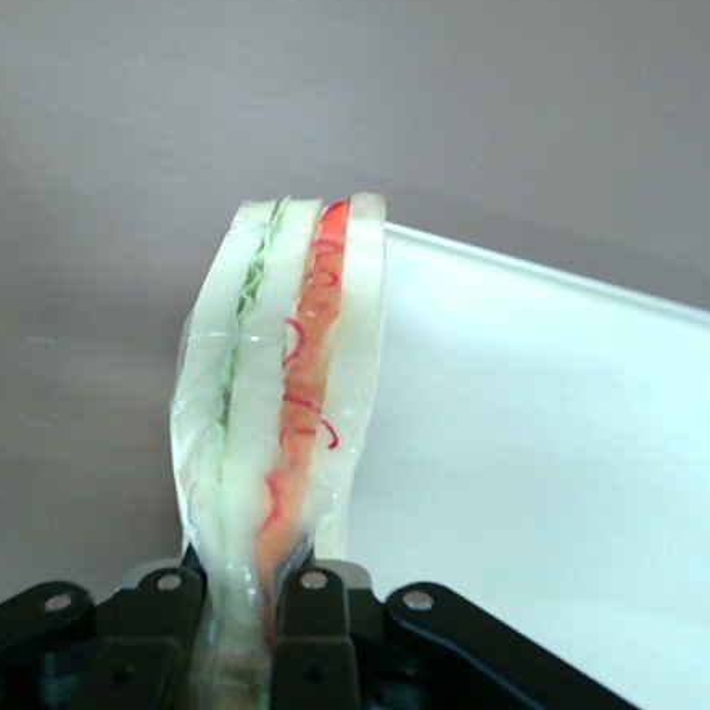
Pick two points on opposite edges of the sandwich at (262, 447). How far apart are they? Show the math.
Actual size ≈ 4.4 cm
Opposite edges: (171, 432), (357, 463)
Size in the image = √((357 - 171)² + (463 - 432)²) = 189 px
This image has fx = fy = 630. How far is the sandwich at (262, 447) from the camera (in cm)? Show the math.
Depth = focal length · actual size / size in the image = 630 · 4.4 / 189 = 14.7 cm
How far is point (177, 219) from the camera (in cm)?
29.8
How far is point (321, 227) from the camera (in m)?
0.185
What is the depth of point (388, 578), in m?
0.331
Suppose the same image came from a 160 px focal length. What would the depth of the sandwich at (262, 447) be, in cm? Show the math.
Depth = focal length · actual size / size in the image = 160 · 4.4 / 189 = 3.7 cm
